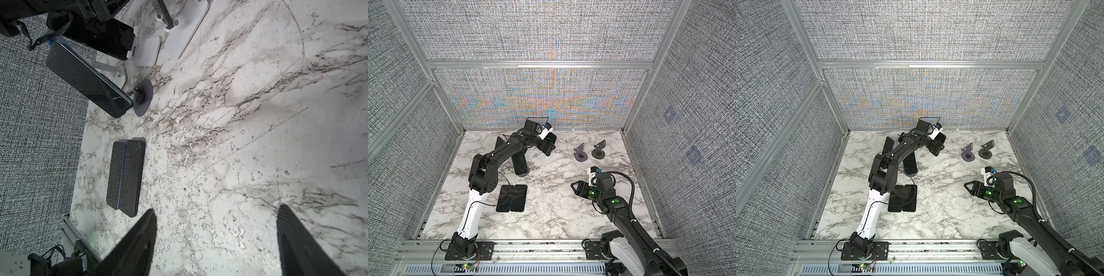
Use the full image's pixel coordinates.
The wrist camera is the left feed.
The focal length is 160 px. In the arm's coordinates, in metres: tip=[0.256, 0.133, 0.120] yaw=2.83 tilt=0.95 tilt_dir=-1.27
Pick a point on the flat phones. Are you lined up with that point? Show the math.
Flat phones: pixel (125, 178)
Going straight down, the gripper lands at: (266, 197)
Offset right in the picture ≈ -0.313 m
Offset up in the picture ≈ 0.016 m
Picture right, in the arm's axes = (cos(yaw), sin(yaw)) = (cos(2.83), sin(2.83)) = (-0.952, 0.307)
Picture up, in the arm's axes = (-sin(yaw), cos(yaw)) = (-0.307, -0.952)
Move = offset right × picture right + offset up × picture up = -0.313 × (-0.952, 0.307) + 0.016 × (-0.307, -0.952) = (0.293, -0.111) m
Target = tip + move = (0.256, 0.133) + (0.293, -0.111) = (0.549, 0.022) m
Distance to move = √(0.293² + (-0.111)²) = 0.313 m
Lined up (within 0.02 m)? 0.313 ≥ 0.02, so no
